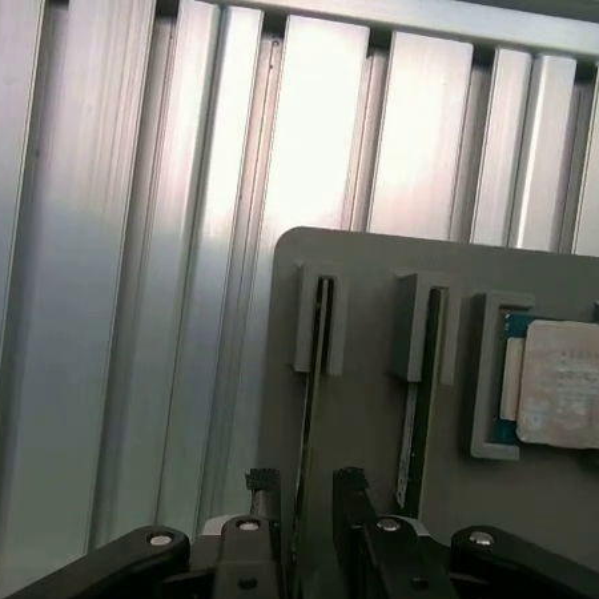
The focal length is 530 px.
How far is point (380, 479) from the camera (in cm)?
18.9
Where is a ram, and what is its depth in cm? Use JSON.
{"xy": [314, 373], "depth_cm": 16.9}
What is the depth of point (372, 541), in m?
0.102
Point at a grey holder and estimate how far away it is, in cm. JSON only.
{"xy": [374, 453], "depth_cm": 18.9}
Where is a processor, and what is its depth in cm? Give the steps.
Pixel: (573, 388)
Edge pixels: (564, 448), (576, 322)
Size in the image = sqrt((576 - 564)**2 + (448 - 322)**2) = 127 px
Physical size ~ 4.4 cm
Depth = focal length * physical size / size in the image = 530 * 4.4 / 127 = 18.4 cm
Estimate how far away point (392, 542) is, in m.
0.100
